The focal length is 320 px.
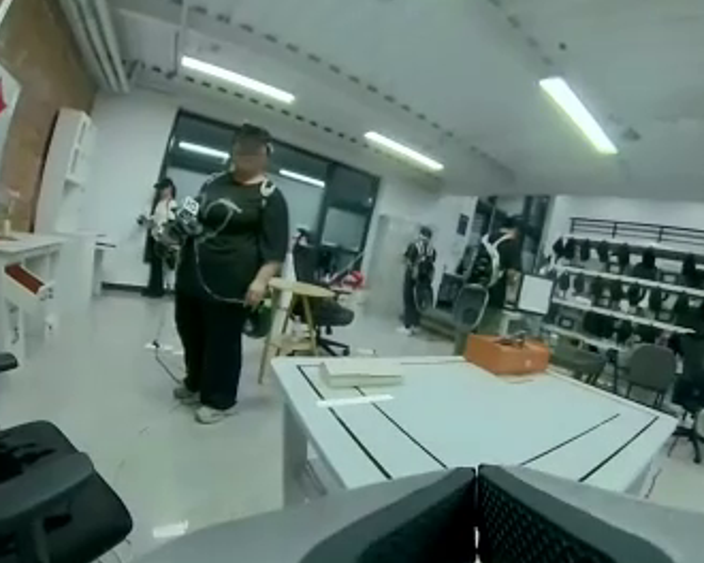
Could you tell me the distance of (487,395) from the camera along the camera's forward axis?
0.627 metres

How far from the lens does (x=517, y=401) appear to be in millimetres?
601

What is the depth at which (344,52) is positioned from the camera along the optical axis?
293.7 cm

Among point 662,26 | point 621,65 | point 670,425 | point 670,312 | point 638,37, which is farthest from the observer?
point 670,312

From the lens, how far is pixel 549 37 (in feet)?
5.651

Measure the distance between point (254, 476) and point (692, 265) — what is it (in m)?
3.901

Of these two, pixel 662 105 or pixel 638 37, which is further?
pixel 662 105

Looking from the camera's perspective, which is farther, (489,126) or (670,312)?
(489,126)

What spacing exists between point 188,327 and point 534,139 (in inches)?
154.53

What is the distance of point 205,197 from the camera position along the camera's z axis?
1723 millimetres

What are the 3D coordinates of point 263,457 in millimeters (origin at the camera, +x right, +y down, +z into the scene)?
(-486, 852, 1557)

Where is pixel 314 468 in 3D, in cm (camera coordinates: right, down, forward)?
(-10.0, 38.8, 65.0)

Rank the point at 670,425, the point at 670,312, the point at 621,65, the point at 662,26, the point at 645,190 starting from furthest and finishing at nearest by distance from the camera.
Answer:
the point at 645,190
the point at 670,312
the point at 621,65
the point at 662,26
the point at 670,425

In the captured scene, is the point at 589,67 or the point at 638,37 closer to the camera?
the point at 638,37

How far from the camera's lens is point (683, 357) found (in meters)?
1.780

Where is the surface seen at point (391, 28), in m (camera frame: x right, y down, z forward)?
(0.167, -2.100, 2.366)

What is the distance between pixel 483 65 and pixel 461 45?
0.933 ft

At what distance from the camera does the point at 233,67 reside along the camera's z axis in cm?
361.7

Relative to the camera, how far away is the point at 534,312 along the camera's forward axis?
3081 millimetres

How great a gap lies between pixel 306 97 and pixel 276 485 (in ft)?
13.889

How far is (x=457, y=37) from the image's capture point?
7.132 ft

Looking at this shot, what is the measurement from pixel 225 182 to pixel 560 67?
2548mm

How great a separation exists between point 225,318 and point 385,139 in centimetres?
317.9
